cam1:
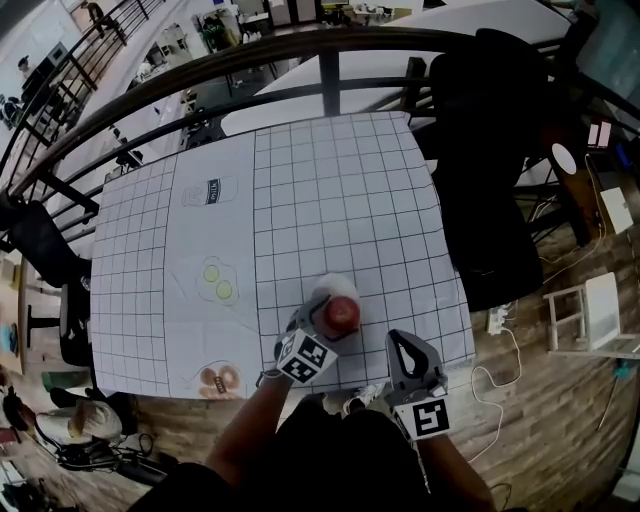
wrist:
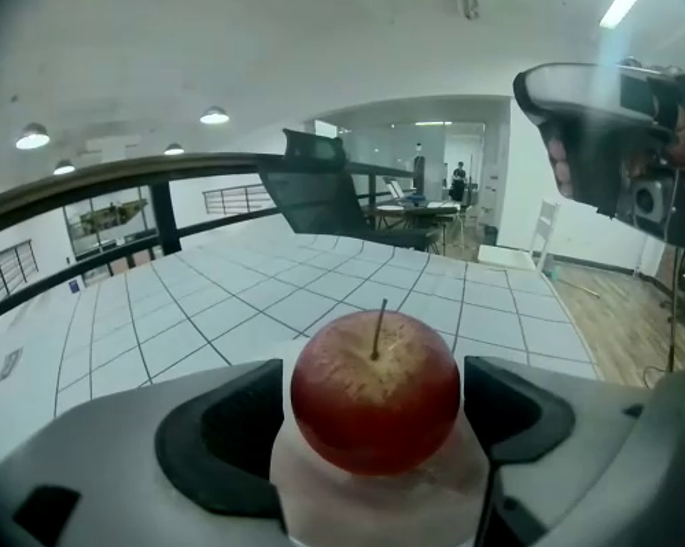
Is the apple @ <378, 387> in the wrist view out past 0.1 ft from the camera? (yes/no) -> yes
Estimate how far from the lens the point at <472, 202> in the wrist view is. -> The camera is 11.7 ft from the point at <472, 202> in the wrist view.
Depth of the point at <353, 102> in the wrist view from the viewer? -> Its depth is about 8.1 ft.
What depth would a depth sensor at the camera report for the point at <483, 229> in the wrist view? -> The depth is 8.6 ft.
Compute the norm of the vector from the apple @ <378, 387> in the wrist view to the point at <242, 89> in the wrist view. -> About 17.6 ft apart.
